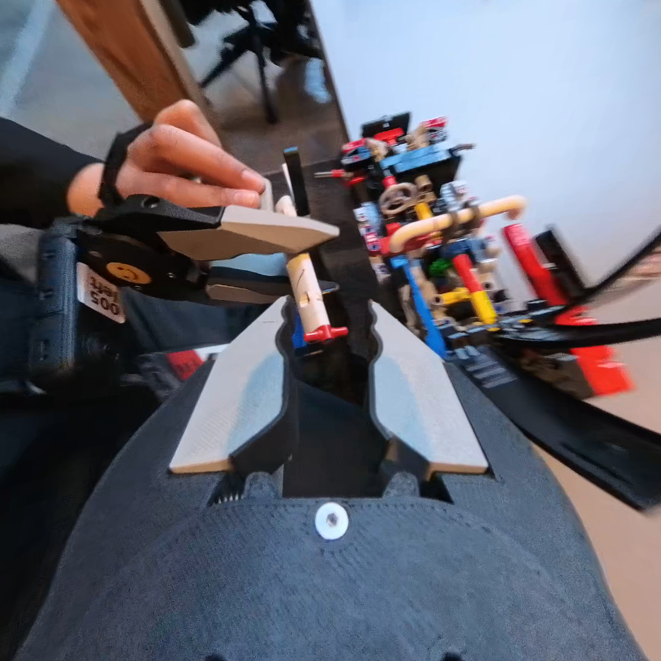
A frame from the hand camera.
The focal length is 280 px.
**Question:** Tell me how far into the scene point (x=7, y=488) sits, measured from the camera.
**Answer:** About 6.7 inches.

**Question:** Is it point (x=639, y=442) or point (x=66, y=22) that's farther from the camera?
**Answer:** Point (x=66, y=22).

**Question:** Point (x=335, y=29) vs point (x=6, y=389), which is nearer the lens?
**Answer:** Point (x=6, y=389).

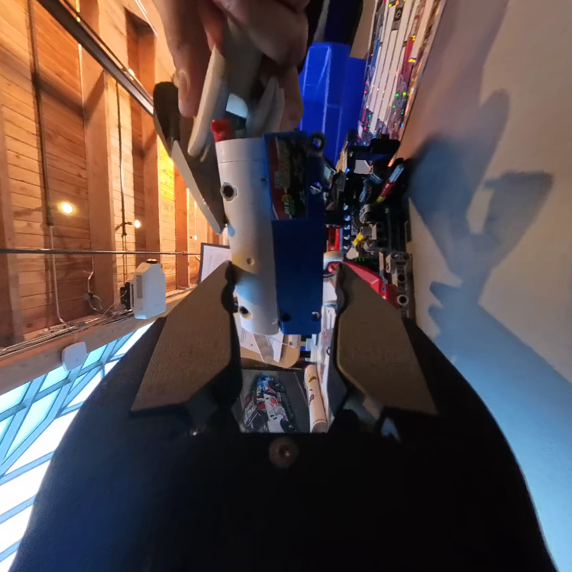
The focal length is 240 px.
**Question:** Tell me how far into the scene point (x=147, y=367) sits, measured from the camera.
**Answer:** About 2.8 inches.

**Question:** Is it point (x=159, y=77) or point (x=250, y=334) that's farther from the camera?
**Answer:** Point (x=159, y=77).

**Question:** Point (x=386, y=232) vs point (x=145, y=161), which is nearer the lens?
**Answer:** Point (x=386, y=232).

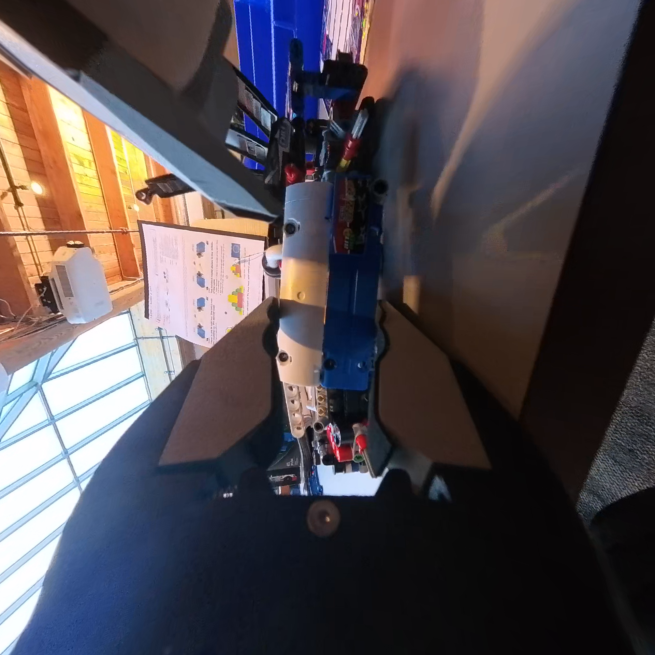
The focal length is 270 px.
**Question:** Tell me how far into the scene point (x=6, y=512) sits, measured from the camera.
**Answer:** About 169.2 inches.

**Question:** Is it point (x=325, y=190) or point (x=605, y=78) that's farther from the camera?
**Answer:** Point (x=325, y=190).

**Question:** Point (x=6, y=508) vs point (x=162, y=278), which is nearer the lens?
**Answer:** Point (x=162, y=278).

